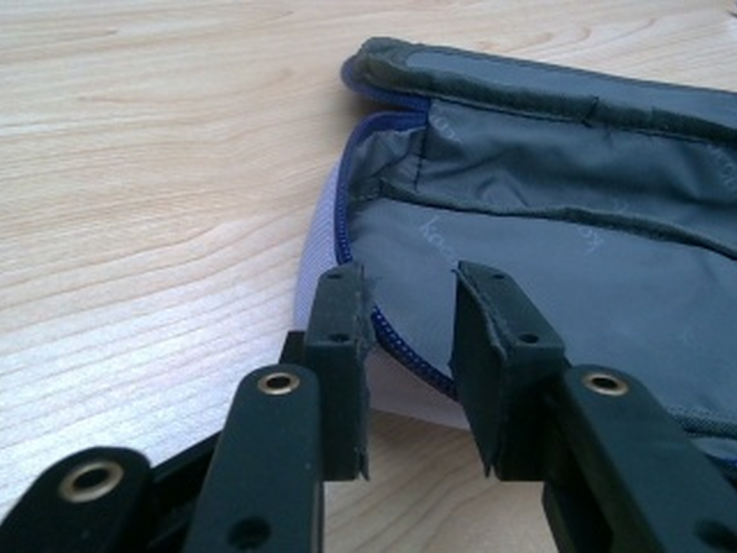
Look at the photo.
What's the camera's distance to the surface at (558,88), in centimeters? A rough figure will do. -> It's about 20 centimeters away.
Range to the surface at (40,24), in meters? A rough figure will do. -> It's roughly 0.25 meters from the lens.
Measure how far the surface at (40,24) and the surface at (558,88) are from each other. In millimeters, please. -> Somewhere around 258 millimeters.
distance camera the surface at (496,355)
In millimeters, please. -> The camera is 78 millimeters from the surface at (496,355).
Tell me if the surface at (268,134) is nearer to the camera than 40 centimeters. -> yes
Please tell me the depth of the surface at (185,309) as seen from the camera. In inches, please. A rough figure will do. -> 6 inches, roughly.
